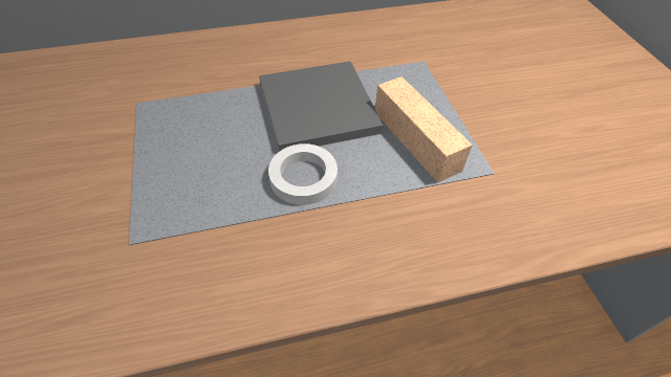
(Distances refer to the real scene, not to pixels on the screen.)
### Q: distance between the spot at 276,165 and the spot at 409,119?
About 238 mm.

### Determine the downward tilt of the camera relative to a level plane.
About 52 deg.

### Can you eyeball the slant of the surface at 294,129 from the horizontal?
About 0 deg.

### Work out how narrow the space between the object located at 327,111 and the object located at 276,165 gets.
About 8 mm.

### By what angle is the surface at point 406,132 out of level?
About 90 deg.

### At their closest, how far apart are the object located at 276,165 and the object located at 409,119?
About 137 mm.

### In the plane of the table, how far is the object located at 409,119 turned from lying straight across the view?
About 61 deg.

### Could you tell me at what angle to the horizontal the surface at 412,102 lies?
About 0 deg.

